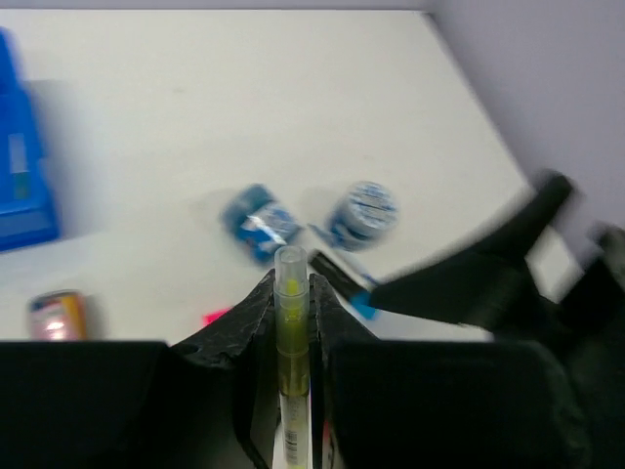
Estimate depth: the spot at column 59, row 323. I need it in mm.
322 millimetres

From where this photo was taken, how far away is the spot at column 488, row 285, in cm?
20.9 centimetres

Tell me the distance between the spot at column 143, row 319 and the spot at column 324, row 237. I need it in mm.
228 millimetres

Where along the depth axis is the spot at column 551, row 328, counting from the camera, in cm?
17.4 centimetres

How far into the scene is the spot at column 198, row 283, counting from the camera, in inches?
16.4 inches

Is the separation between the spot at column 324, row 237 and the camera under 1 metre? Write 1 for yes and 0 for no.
1

